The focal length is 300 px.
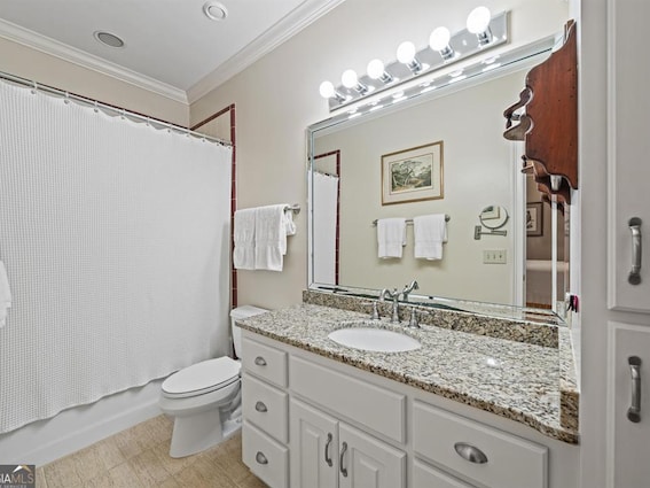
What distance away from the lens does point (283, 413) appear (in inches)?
48.2

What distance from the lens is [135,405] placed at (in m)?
1.96

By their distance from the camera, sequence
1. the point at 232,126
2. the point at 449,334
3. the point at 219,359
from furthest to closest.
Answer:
the point at 232,126, the point at 219,359, the point at 449,334

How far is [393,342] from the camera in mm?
1279

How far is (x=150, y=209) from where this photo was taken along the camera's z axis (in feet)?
6.54

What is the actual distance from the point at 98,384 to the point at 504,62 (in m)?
2.64

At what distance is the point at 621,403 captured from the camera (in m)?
0.53

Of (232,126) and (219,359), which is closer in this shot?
(219,359)

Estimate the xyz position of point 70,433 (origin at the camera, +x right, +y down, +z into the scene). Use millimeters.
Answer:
(-1443, 1073, 1705)

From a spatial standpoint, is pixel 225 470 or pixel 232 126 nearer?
pixel 225 470

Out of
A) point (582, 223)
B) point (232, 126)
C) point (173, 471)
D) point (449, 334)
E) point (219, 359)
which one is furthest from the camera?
point (232, 126)

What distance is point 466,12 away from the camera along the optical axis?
1226mm

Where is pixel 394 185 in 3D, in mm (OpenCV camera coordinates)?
(350, -292, 1481)

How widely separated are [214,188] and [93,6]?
1208mm

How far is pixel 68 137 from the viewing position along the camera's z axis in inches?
65.5

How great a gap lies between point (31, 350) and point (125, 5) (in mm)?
1957

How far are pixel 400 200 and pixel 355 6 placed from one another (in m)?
1.07

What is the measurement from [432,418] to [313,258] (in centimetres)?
116

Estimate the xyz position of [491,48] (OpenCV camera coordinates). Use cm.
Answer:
(67, -78, 119)

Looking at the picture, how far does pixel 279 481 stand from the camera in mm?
1261

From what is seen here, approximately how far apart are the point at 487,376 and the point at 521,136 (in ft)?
2.60

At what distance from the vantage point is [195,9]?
175 centimetres

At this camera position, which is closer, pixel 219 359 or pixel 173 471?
pixel 173 471
